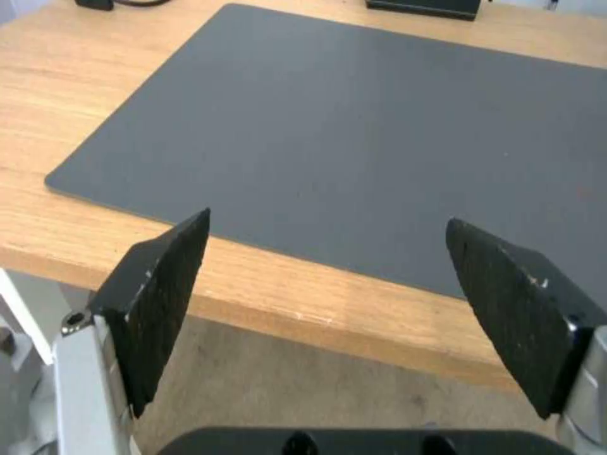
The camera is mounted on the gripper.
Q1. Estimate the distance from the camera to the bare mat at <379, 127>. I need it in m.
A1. 0.322

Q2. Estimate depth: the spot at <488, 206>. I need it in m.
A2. 0.263

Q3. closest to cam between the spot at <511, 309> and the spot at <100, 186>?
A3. spot at <511, 309>

